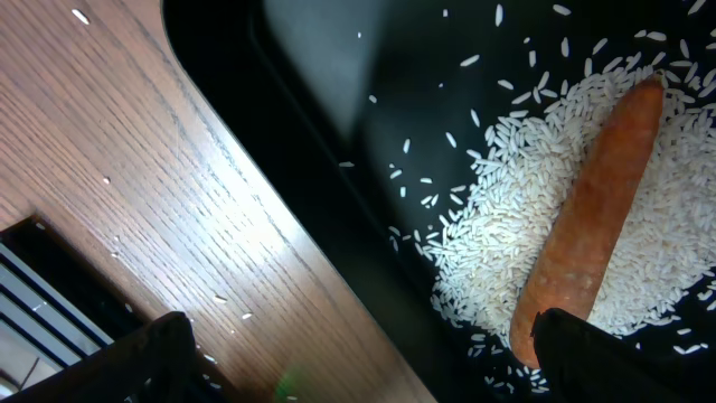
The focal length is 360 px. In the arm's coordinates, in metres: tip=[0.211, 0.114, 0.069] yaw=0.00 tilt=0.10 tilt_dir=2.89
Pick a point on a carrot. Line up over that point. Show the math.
Carrot: at (573, 261)
Spot straight below the gripper: (376, 202)
Error right in the picture ≈ 0.080 m
Error up in the picture ≈ -0.011 m
Picture right, in the arm's axes = (cos(yaw), sin(yaw)) = (cos(0.00), sin(0.00)) = (1.000, 0.000)
Picture up, in the arm's axes = (-sin(yaw), cos(yaw)) = (0.000, 1.000)
Move = error right × picture right + error up × picture up = 0.080 × (1.000, 0.000) + (-0.011) × (0.000, 1.000) = (0.080, -0.011) m
New position = tip + move = (0.211, 0.114) + (0.080, -0.011) = (0.291, 0.103) m
Distance to move = √(0.080² + (-0.011)²) = 0.081 m
Lined up before the move (within 0.02 m)? 0.081 ≥ 0.02, so no
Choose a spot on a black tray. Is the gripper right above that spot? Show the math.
Black tray: at (284, 68)
Spot straight below the gripper: (376, 202)
Error right in the picture ≈ -0.039 m
Error up in the picture ≈ 0.058 m
Picture right, in the arm's axes = (cos(yaw), sin(yaw)) = (cos(0.00), sin(0.00)) = (1.000, 0.000)
Picture up, in the arm's axes = (-sin(yaw), cos(yaw)) = (0.000, 1.000)
Move = error right × picture right + error up × picture up = -0.039 × (1.000, 0.000) + 0.058 × (0.000, 1.000) = (-0.039, 0.058) m
New position = tip + move = (0.211, 0.114) + (-0.039, 0.058) = (0.172, 0.172) m
Distance to move = √((-0.039)² + 0.058²) = 0.070 m
Lined up (within 0.02 m)? 0.070 ≥ 0.02, so no
